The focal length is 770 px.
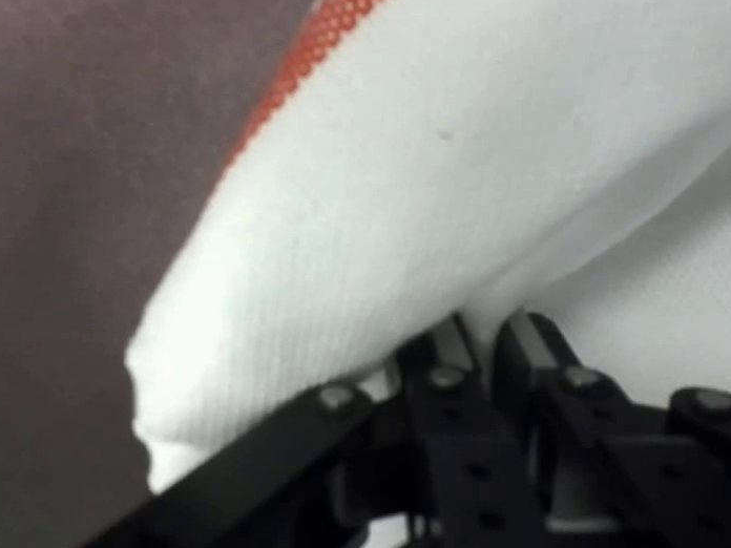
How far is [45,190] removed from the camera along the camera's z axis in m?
0.18

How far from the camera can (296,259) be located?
0.430 ft

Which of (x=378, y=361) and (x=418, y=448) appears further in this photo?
(x=378, y=361)

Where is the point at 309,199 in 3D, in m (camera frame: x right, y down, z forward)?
(-0.010, -0.013, 0.130)

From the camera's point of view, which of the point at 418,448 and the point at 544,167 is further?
the point at 544,167

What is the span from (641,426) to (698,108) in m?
0.05

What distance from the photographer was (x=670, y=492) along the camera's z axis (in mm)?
97

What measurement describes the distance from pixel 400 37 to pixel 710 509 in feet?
0.26

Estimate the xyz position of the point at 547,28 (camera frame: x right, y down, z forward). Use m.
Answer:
(0.029, -0.039, 0.123)

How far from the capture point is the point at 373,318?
0.442 feet

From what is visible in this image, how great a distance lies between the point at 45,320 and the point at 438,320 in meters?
0.11

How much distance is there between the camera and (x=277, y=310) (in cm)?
13.3

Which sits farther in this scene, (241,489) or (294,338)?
(294,338)

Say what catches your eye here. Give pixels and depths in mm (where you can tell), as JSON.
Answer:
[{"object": "tissue", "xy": [446, 163]}, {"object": "pan", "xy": [38, 235], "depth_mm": 188}]

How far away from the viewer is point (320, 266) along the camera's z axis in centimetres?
13.1

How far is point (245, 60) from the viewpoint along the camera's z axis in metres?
0.17

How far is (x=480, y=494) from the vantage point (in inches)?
3.77
